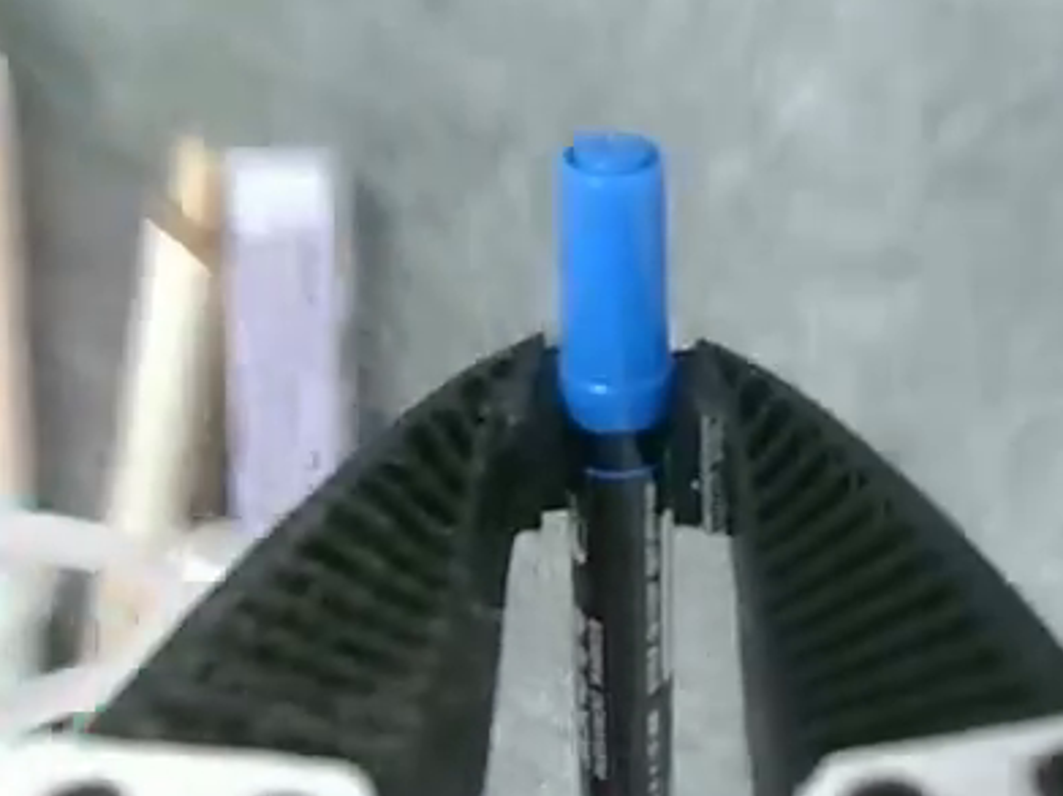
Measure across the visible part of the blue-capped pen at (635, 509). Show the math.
True span ~ 1.0 cm
Opposite edges: (572, 509), (670, 509)
Span in the image = 670 - 572 = 98 px
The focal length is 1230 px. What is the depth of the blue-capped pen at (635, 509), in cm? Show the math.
Depth = focal length * true span / span in the image = 1230 * 1.0 / 98 = 12.6 cm
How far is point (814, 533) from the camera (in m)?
0.104
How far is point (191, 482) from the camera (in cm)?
19.7
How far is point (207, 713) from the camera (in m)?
0.082
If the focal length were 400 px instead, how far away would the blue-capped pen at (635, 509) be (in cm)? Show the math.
Depth = focal length * true span / span in the image = 400 * 1.0 / 98 = 4.1 cm
